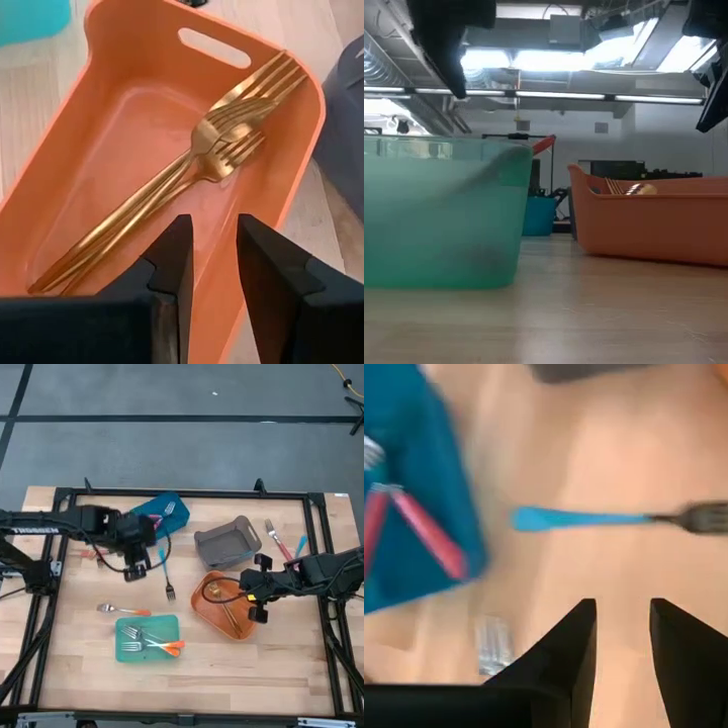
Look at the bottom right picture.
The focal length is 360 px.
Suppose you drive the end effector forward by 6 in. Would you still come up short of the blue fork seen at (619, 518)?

Yes

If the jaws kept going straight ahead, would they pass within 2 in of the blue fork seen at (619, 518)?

Yes

